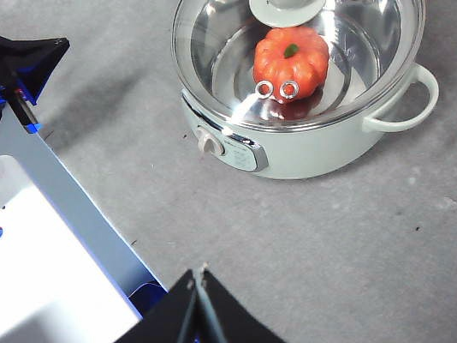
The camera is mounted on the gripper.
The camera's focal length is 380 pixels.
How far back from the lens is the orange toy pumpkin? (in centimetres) 39.5 cm
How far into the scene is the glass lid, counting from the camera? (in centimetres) 48.5 cm
